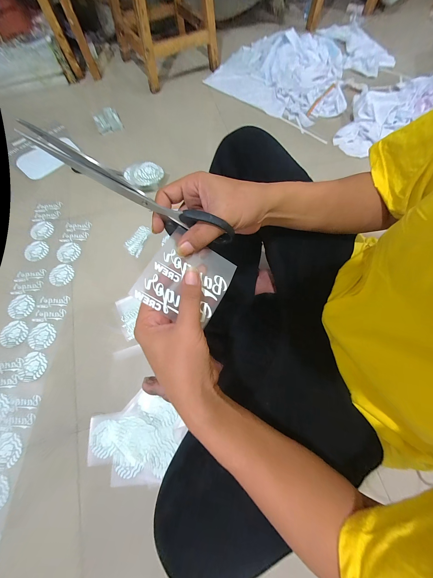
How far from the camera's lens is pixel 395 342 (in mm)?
237

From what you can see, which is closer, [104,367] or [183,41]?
[104,367]

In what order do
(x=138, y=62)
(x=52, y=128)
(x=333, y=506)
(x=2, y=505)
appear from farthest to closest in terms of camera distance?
1. (x=138, y=62)
2. (x=52, y=128)
3. (x=2, y=505)
4. (x=333, y=506)

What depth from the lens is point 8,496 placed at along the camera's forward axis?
0.43 m

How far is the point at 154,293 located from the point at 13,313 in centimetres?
56.9

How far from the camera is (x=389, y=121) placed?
2.512ft

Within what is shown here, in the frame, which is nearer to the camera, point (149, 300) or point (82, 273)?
point (149, 300)

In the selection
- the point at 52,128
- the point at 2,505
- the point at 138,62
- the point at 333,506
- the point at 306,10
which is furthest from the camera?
the point at 306,10

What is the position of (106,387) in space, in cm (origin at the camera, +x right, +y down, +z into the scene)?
(-25.7, 22.9, 49.6)

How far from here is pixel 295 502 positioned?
8.12 inches

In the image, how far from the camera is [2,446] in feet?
1.50

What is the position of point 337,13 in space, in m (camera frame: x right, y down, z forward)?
(0.633, -1.439, 1.111)

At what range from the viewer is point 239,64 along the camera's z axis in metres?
0.93

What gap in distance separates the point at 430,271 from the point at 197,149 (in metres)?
0.81

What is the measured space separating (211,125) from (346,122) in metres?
0.52

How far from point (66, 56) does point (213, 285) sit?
1197mm

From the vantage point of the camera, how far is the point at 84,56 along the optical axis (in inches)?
31.87

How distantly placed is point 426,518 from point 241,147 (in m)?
0.52

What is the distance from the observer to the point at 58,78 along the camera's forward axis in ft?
2.77

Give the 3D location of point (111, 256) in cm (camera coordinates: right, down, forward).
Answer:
(-30.7, -9.4, 62.3)

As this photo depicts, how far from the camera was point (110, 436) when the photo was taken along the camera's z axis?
467 millimetres

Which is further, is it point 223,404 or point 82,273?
point 82,273

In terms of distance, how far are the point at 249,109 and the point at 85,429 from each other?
1.15 metres
